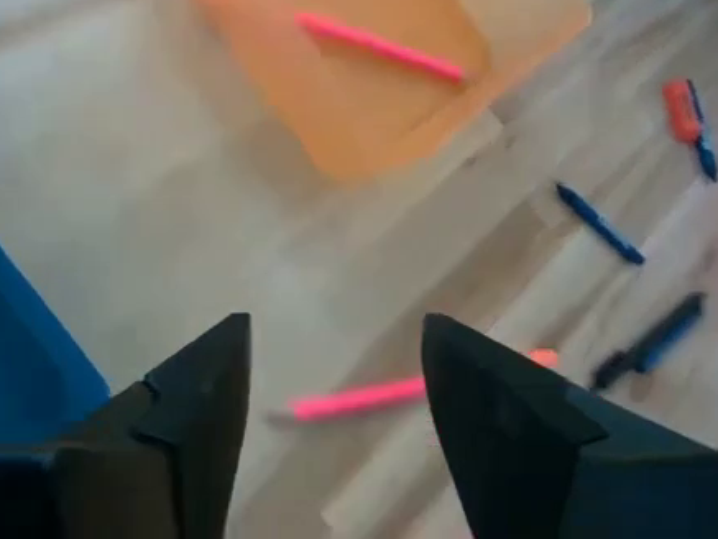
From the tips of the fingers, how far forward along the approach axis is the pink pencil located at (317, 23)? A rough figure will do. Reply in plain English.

Moving straight along its axis, the tool tip reaches the level of the pink pencil located at (317, 23) after 9 inches.

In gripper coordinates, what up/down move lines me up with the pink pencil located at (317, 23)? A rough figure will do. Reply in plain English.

In the gripper's frame, the vertical correction needed to align with the pink pencil located at (317, 23) is 3 inches up.

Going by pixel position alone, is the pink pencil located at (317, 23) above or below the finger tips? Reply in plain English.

The pink pencil located at (317, 23) appears above the finger tips in the shot.

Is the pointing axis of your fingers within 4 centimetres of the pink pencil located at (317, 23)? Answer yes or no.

no

